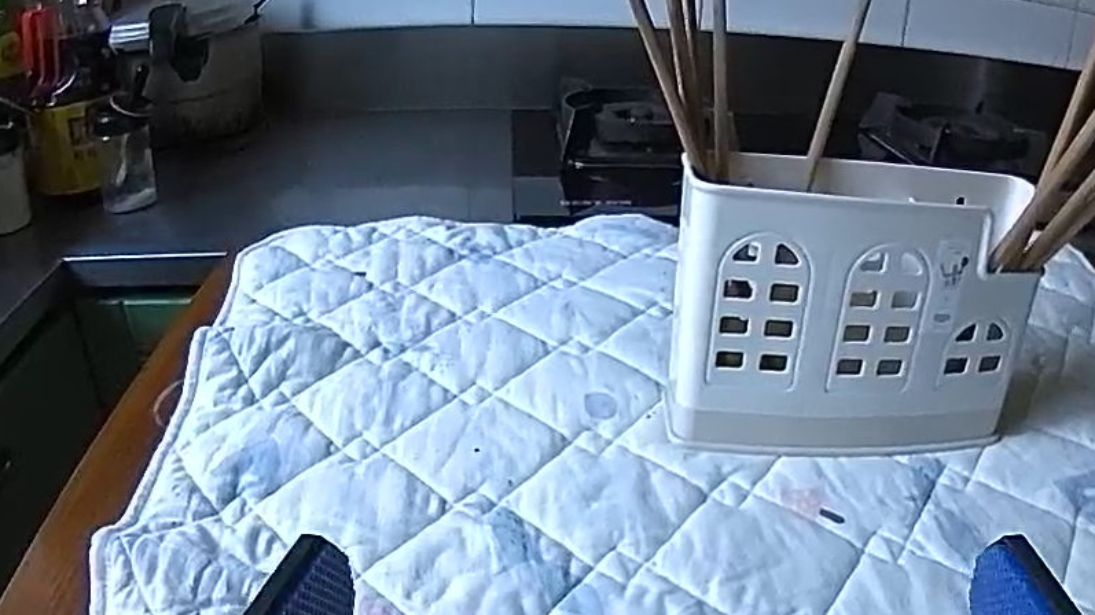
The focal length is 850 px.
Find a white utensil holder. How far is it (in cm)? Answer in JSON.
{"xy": [847, 315], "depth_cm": 41.1}
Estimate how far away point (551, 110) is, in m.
1.146
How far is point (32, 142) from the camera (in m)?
0.704
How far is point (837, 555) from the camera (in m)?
0.374
